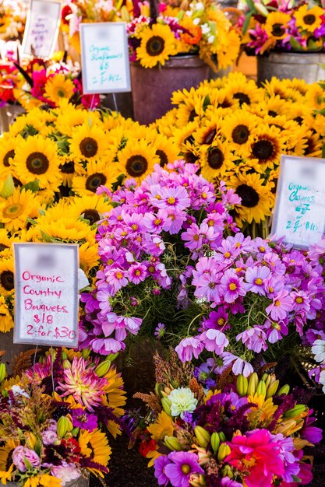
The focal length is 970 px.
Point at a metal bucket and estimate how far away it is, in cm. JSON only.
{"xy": [164, 85], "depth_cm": 307.0}
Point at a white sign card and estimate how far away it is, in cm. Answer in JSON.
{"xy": [46, 294], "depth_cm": 187.4}
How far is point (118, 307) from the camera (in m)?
2.018
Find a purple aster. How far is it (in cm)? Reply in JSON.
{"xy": [181, 467], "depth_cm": 167.1}
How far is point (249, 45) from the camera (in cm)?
322.4
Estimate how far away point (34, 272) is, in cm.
186.7
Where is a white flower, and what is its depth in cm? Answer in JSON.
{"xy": [181, 401], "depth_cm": 177.5}
